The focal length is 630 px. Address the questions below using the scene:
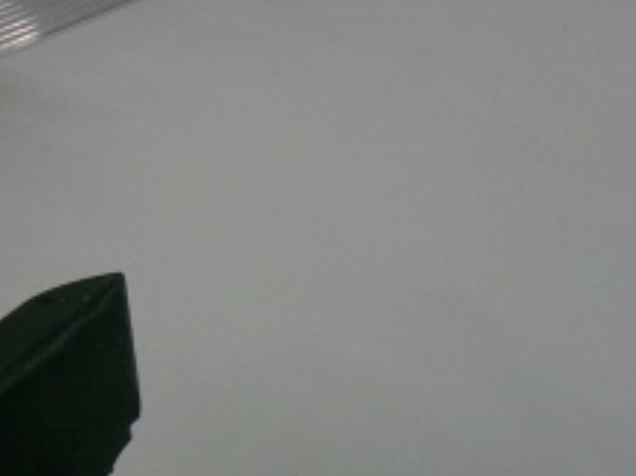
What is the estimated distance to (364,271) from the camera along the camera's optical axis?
218 mm

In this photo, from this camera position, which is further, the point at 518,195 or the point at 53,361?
the point at 518,195

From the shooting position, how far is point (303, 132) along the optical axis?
0.286m

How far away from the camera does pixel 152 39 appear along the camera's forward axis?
36.8cm

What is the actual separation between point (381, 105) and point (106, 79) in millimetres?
144

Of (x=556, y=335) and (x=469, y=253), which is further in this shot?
(x=469, y=253)

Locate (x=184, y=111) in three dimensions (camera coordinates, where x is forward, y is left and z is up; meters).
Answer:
(0.306, 0.062, 0.059)

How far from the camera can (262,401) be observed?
18.3 centimetres

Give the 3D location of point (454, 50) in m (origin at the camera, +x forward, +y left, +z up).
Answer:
(0.335, -0.074, 0.100)

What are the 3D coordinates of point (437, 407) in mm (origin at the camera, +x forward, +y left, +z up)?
(175, -34, -48)

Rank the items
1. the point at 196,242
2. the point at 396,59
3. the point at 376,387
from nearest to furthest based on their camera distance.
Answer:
1. the point at 376,387
2. the point at 196,242
3. the point at 396,59

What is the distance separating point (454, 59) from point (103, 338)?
28.6 centimetres

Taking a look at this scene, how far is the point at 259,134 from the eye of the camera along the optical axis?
28.6cm

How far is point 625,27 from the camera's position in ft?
1.122

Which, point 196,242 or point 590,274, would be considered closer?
point 590,274

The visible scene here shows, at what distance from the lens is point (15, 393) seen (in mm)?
66

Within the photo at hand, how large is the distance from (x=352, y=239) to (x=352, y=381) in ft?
0.203

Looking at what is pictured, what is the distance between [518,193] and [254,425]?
0.445ft

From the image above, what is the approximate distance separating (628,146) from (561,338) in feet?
0.377

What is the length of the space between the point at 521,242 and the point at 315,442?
105 mm

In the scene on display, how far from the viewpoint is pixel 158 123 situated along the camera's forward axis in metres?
0.301

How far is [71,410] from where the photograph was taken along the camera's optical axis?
7.5cm

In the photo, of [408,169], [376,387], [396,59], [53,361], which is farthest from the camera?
[396,59]
